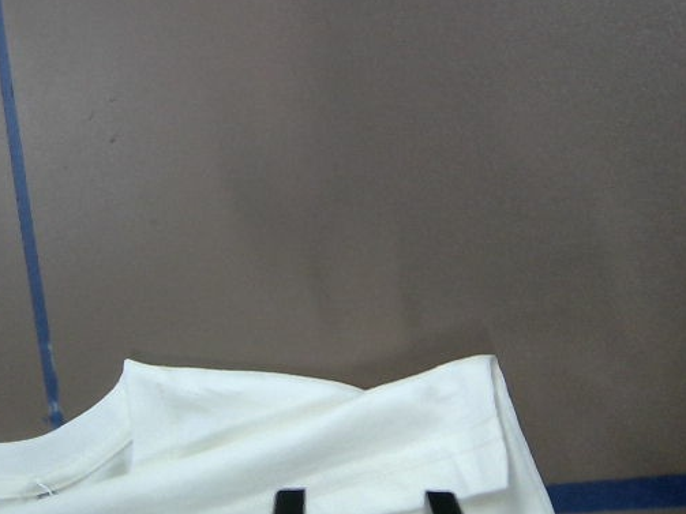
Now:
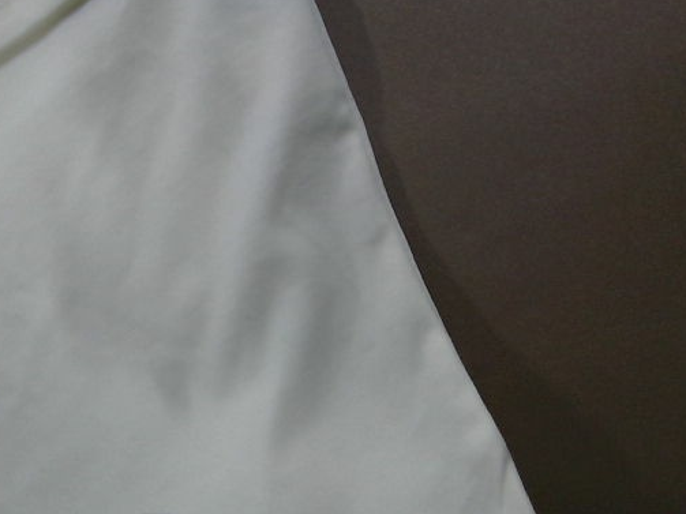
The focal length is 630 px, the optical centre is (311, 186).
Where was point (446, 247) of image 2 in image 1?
out of view
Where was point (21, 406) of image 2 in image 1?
out of view
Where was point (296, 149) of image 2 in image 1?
out of view
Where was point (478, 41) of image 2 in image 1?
out of view
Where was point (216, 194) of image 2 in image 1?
out of view
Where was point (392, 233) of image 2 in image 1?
out of view
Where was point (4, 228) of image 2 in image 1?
out of view
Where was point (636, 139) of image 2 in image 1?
out of view
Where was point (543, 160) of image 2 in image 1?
out of view
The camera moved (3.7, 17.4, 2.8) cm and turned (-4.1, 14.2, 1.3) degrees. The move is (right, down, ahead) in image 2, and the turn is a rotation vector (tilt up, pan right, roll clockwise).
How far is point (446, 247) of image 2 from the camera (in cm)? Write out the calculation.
In image 1: out of view, so can't triangulate
Depth ≈ 19.2 cm
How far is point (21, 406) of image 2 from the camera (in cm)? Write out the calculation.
In image 1: out of view, so can't triangulate
Depth ≈ 22.6 cm
